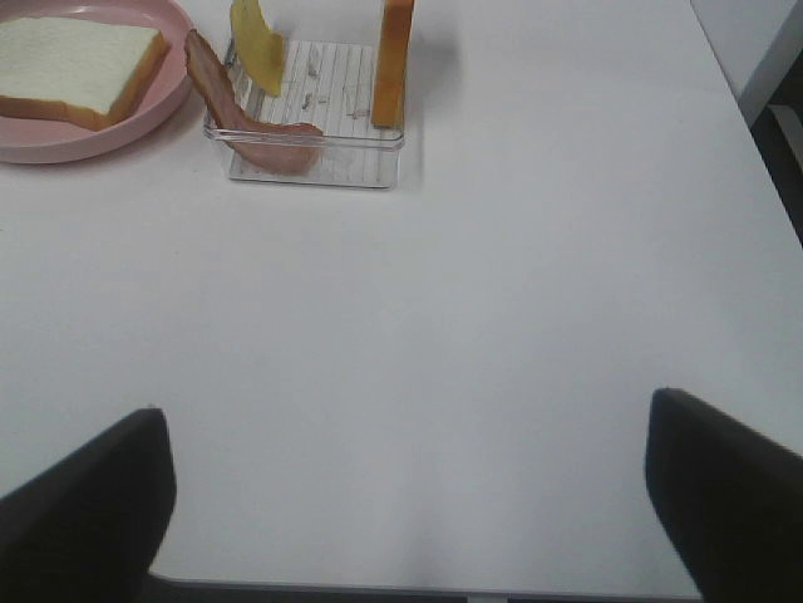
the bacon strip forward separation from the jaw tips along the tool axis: 33.8 centimetres
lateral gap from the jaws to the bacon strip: left by 6.9 centimetres
